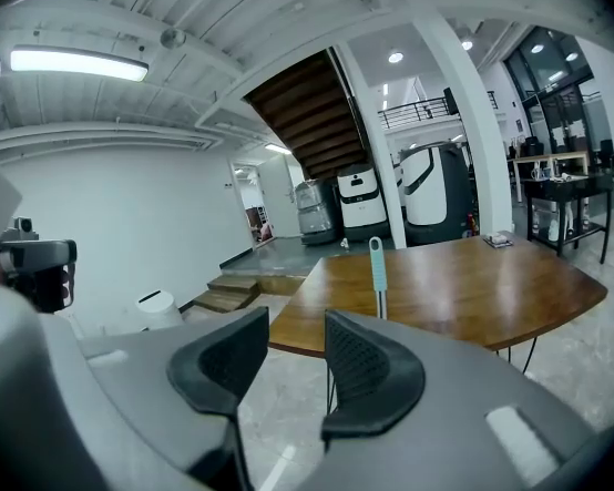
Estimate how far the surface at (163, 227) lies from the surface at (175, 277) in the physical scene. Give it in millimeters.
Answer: about 733 millimeters
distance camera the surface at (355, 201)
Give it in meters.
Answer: about 2.166 meters
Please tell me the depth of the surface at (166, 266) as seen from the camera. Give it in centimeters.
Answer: about 190.6 centimeters
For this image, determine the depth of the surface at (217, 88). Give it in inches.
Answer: about 56.0 inches
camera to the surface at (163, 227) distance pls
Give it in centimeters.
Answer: about 188.5 centimeters
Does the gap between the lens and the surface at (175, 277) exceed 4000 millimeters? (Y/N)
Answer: N
